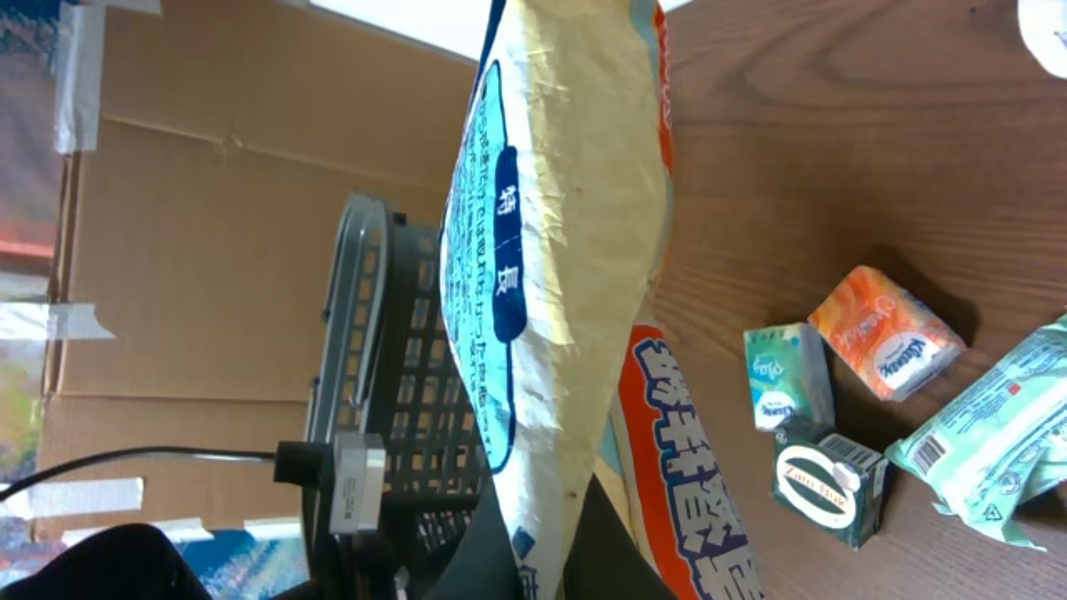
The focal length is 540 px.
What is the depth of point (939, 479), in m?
0.295
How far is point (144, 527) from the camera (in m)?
0.248
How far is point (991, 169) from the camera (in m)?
0.320
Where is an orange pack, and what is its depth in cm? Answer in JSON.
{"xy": [879, 327], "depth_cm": 33.5}
